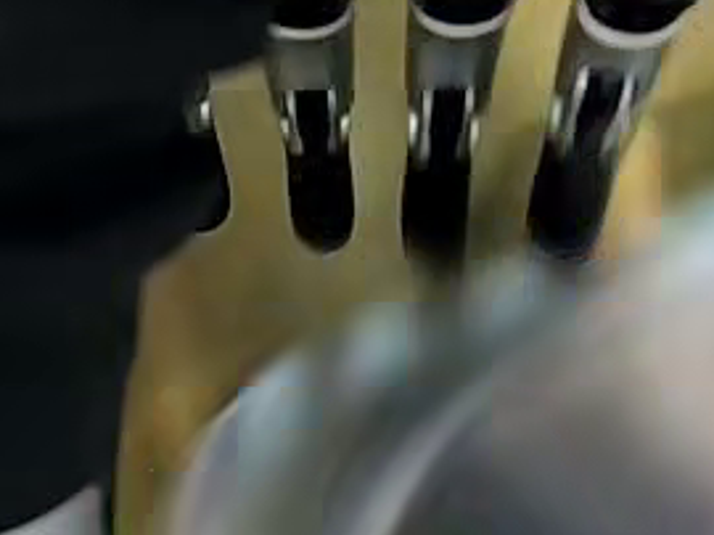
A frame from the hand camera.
> Find the depth of the point at 710,48. I need it in millimeters.
232 millimetres
> Along the viewing direction, how far away is the point at 591,80? I need it in millimeters.
126 millimetres
> Let me know the depth of the point at 43,316. I need it in millimeters.
51 millimetres
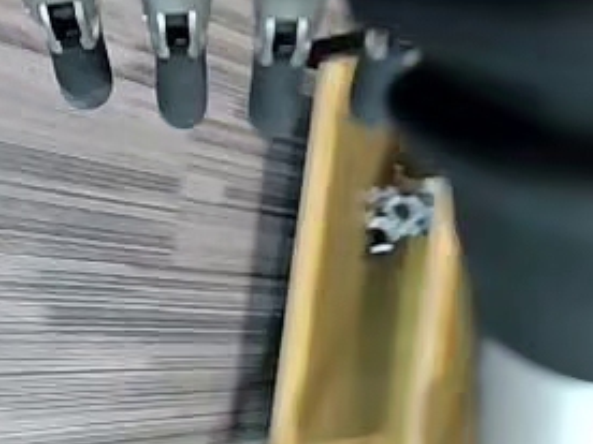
> Find the depth of the point at 346,39. I need it in millimeters.
766 millimetres
> Along the viewing direction, how far away is the point at 452,155? I need it in millimeters.
81 millimetres
> Let me know the depth of the point at 329,97. I need it in millimeters.
826 millimetres
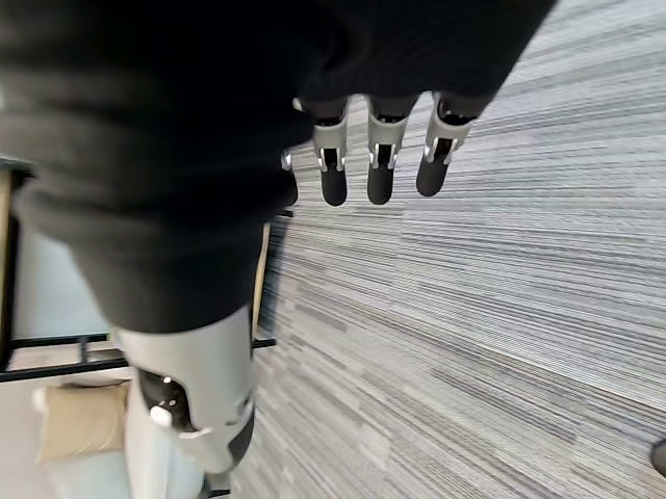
> Find the depth of the point at 511,219. I need it in millimeters.
641 millimetres
> Along the viewing direction, how far away is the point at 547,474? I need it in millimeters.
559 millimetres
> Let me know the depth of the point at 559,416. I need it in millimeters.
555 millimetres
